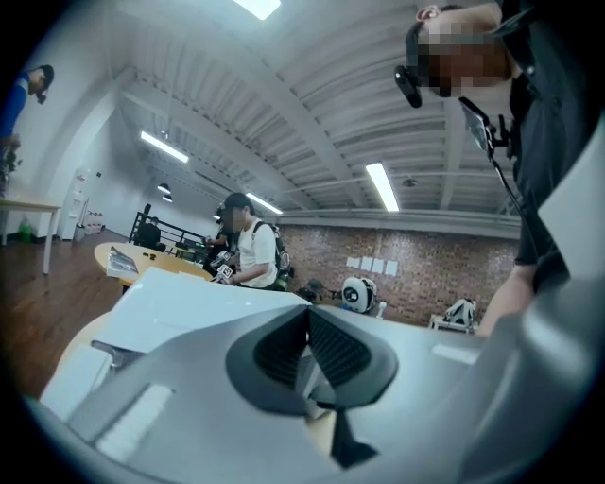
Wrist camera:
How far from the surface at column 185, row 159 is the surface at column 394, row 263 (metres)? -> 4.802 metres
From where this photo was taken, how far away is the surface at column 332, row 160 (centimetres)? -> 200.2 centimetres
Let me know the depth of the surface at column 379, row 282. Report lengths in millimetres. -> 2664 millimetres
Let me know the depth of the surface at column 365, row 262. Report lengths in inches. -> 118.1 inches
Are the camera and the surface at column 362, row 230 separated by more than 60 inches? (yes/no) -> yes
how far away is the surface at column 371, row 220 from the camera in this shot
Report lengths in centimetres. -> 318.5 centimetres
